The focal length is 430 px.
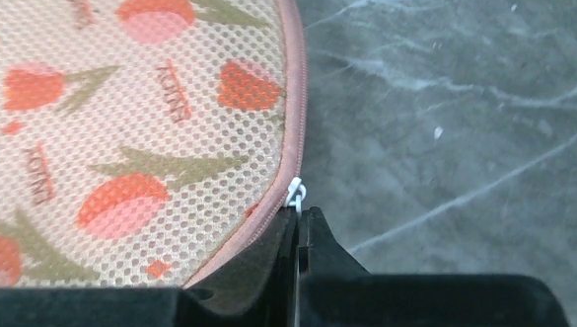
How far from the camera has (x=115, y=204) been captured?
0.508 ft

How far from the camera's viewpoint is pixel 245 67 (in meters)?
0.156

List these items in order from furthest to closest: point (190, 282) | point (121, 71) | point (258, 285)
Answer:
point (121, 71) → point (190, 282) → point (258, 285)

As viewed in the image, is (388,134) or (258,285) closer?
(258,285)

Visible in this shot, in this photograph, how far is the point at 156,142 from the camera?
0.516ft

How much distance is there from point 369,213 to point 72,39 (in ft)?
0.472

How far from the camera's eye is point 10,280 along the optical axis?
151 mm

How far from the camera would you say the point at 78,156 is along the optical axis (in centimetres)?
16.3

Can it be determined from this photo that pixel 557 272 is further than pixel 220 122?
Yes

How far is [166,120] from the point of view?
15.8cm

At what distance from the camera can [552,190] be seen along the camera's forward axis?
19.8 centimetres

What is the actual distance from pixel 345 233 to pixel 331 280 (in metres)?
0.167

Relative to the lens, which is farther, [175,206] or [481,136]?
[481,136]

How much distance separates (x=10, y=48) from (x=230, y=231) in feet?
0.367

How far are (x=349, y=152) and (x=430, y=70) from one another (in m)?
0.057

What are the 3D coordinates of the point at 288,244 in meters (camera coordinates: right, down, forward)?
(0.000, 0.020, 0.104)

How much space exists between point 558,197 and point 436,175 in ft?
0.203

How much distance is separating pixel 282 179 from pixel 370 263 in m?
0.078

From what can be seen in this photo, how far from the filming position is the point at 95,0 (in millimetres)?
174

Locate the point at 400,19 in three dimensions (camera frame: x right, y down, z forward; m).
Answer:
(0.055, -0.070, 0.205)

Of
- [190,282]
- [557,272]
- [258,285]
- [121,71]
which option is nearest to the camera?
[258,285]

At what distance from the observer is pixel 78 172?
16.2 centimetres

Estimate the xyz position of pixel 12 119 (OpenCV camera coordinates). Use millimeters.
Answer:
(-101, -16, 163)
